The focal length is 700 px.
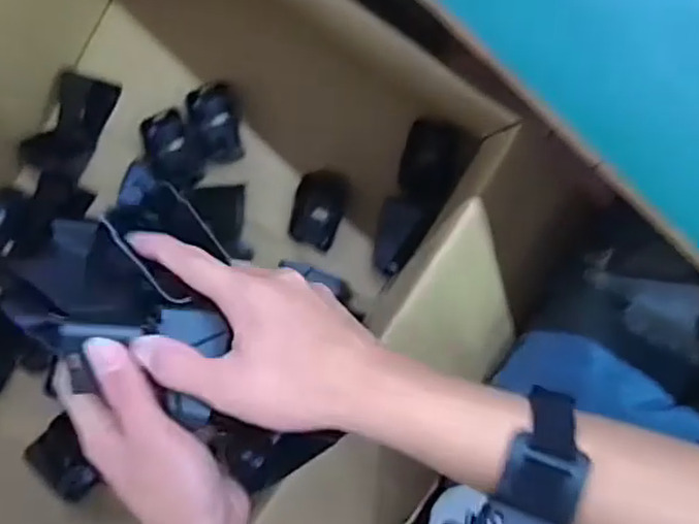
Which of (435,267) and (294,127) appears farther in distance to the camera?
(294,127)

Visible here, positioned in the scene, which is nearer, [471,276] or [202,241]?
[202,241]

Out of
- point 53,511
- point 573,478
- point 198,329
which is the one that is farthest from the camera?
point 53,511

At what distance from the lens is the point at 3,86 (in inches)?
21.51

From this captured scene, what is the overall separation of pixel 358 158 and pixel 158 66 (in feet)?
0.652

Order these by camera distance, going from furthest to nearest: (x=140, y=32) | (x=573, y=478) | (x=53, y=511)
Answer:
(x=53, y=511)
(x=140, y=32)
(x=573, y=478)

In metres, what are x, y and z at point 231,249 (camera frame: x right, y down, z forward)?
(-0.110, -0.012, 0.652)

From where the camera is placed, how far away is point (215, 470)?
1.186 ft

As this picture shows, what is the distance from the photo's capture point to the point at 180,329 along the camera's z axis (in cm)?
36.4

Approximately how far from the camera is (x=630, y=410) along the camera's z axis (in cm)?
44.1

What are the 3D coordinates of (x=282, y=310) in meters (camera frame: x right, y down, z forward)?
(-0.033, 0.024, 0.343)

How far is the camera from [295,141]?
0.646 meters

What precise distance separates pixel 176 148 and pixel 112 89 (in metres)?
0.080

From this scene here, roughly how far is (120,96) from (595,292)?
0.445 metres

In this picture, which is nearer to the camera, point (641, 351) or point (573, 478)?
point (573, 478)

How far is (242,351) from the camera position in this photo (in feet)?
1.124

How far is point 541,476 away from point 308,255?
1.207 feet

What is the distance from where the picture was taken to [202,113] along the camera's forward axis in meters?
0.627

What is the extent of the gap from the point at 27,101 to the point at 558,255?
1.482 ft

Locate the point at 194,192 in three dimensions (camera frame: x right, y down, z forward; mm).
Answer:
(-140, -63, 634)

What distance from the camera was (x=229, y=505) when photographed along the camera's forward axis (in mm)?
376

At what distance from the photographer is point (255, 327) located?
343 millimetres

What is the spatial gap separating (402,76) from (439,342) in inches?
10.52
